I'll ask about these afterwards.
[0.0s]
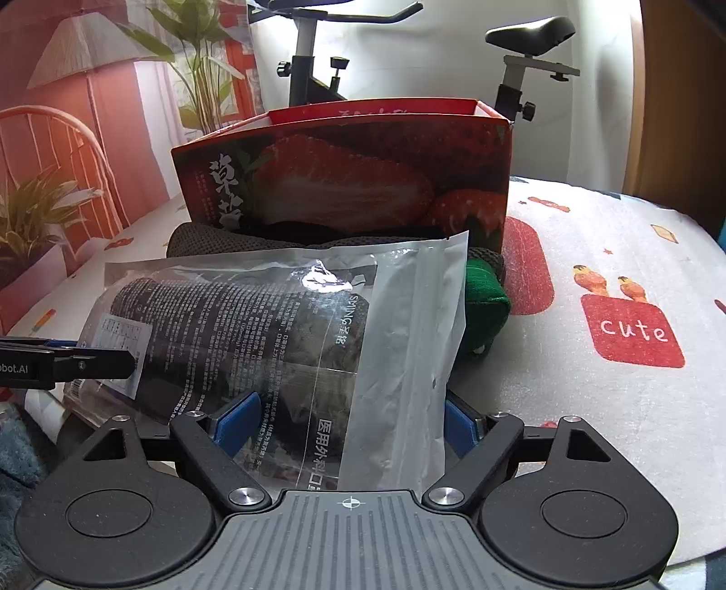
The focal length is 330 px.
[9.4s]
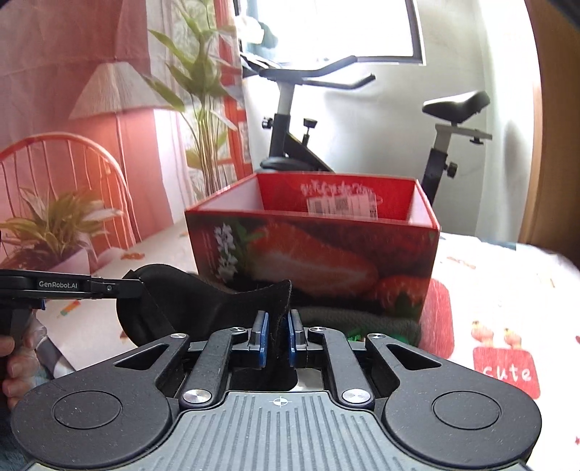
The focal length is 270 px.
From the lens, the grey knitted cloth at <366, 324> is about 25.6cm away.
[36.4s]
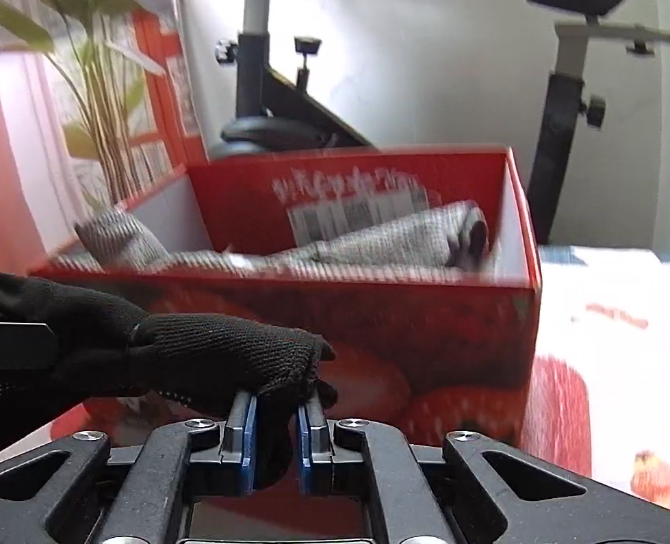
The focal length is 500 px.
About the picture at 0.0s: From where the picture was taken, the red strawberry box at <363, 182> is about 26.2cm away.
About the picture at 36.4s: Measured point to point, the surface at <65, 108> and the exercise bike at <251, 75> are 42.8cm apart.
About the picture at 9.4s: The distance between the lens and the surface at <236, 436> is 4.4cm.
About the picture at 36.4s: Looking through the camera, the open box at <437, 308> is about 23.1cm away.
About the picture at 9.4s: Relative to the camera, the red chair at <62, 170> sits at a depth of 39.0cm.
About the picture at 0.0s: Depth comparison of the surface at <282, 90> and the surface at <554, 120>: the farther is the surface at <282, 90>.
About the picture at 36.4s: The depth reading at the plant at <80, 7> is 62.8cm.
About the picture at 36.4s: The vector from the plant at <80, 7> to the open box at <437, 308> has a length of 71.7cm.
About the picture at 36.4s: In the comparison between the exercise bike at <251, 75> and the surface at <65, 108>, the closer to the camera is the surface at <65, 108>.
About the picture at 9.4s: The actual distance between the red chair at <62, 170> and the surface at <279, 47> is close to 139.5cm.
